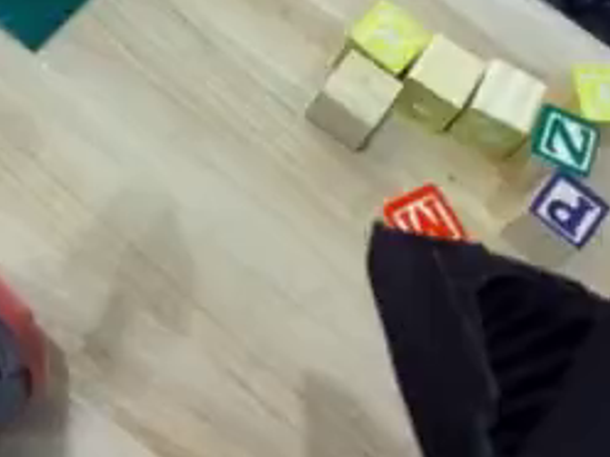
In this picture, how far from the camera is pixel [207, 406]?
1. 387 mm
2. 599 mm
1. 387 mm

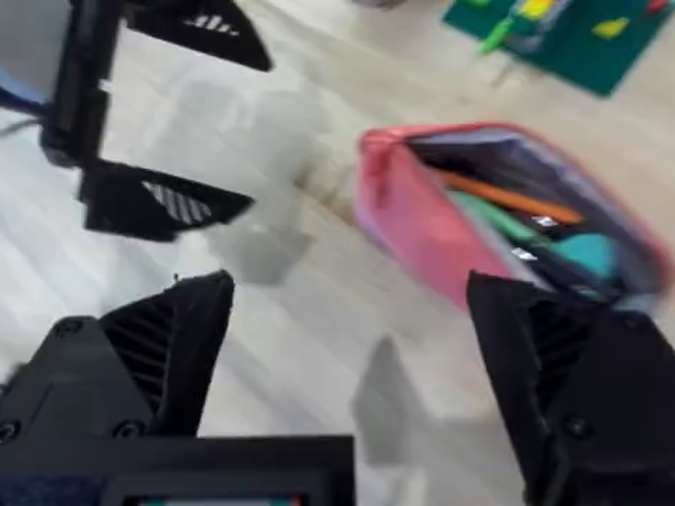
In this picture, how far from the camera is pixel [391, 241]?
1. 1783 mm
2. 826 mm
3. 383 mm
3. 383 mm

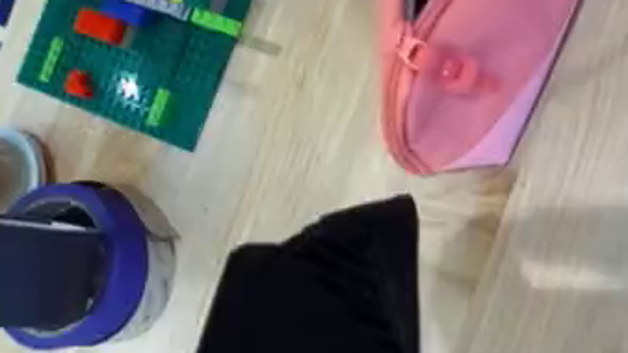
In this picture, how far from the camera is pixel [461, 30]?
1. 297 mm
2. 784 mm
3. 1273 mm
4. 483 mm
1. 297 mm

